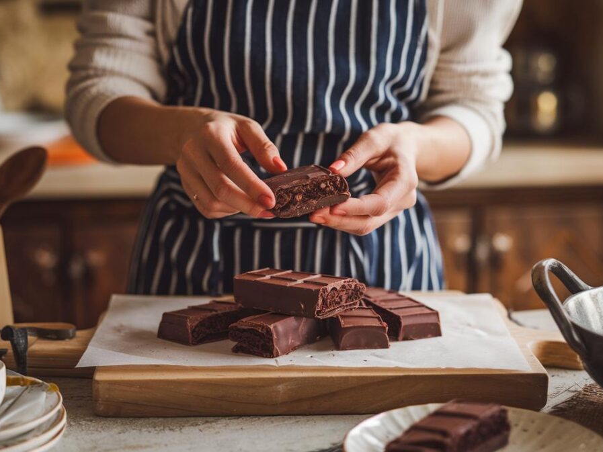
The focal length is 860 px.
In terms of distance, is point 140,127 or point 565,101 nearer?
point 140,127

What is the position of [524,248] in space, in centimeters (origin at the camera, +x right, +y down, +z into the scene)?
(71, 7, 271)

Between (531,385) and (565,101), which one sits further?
(565,101)

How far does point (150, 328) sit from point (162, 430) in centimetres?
27

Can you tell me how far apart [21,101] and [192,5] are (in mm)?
1846

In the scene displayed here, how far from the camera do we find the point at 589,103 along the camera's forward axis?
10.7ft

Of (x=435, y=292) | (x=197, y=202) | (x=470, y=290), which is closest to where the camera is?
(x=197, y=202)

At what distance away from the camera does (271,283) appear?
1183mm

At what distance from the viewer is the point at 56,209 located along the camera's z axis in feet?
8.10

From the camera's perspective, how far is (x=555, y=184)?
269 cm

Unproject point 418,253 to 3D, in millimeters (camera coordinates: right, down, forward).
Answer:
(218, 51, 1594)

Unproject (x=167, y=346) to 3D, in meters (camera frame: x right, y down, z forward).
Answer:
(-0.19, 0.17, 1.18)

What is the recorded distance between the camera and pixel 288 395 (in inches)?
41.8

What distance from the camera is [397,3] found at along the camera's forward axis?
1.47 metres

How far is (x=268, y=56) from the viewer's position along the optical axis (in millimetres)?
1453

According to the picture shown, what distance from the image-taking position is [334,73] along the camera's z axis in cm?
146

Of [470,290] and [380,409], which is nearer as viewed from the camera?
[380,409]

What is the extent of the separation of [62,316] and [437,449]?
1936 millimetres

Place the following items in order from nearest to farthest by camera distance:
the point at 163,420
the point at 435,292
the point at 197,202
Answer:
the point at 163,420 → the point at 197,202 → the point at 435,292

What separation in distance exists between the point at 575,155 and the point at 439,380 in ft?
6.10

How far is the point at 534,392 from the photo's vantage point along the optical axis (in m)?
1.09

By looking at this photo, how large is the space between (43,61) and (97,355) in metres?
2.19

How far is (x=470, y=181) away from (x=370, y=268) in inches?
45.8
